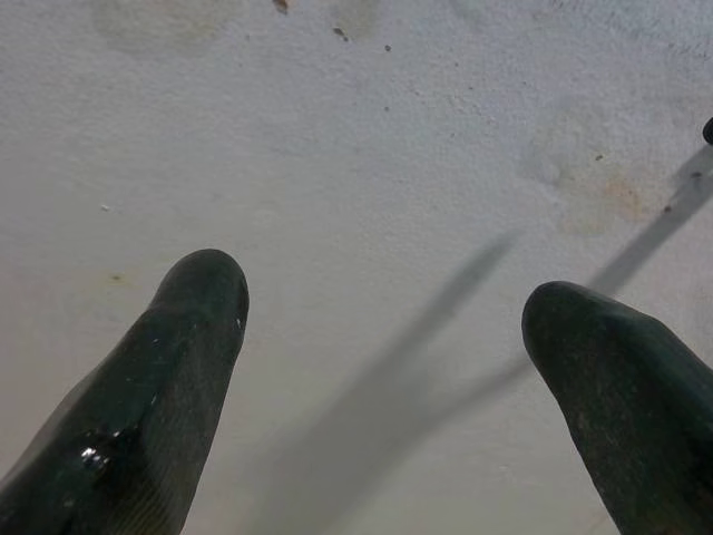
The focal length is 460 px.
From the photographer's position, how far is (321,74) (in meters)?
0.246

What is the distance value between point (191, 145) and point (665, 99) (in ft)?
0.895

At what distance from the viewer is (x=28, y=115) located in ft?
0.847

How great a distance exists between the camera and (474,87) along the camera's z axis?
9.81 inches

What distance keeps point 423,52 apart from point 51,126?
21.6cm

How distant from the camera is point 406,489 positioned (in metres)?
0.469

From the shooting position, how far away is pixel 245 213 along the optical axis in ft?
0.958

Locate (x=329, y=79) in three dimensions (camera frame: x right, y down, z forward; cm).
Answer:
(-1.7, -10.2, 24.8)

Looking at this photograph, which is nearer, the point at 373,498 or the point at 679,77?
the point at 679,77

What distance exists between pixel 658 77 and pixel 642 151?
1.63 inches

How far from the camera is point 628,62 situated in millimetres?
243

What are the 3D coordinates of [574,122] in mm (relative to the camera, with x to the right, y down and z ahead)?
(123, -83, 260)

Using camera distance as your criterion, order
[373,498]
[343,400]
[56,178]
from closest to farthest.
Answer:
[56,178] → [343,400] → [373,498]

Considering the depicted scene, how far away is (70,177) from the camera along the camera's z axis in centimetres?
27.9

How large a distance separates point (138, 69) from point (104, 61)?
0.018 meters

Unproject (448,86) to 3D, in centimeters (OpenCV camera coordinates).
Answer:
(4.9, -9.9, 24.9)

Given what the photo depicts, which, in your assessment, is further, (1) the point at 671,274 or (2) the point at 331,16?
(1) the point at 671,274

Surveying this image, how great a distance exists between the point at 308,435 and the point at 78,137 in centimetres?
30.0

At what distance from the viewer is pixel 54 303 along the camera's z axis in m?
0.335

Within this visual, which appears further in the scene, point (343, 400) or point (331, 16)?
point (343, 400)

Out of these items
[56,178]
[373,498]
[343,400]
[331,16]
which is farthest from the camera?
[373,498]

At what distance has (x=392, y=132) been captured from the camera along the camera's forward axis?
263 millimetres

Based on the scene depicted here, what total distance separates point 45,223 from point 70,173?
0.149ft
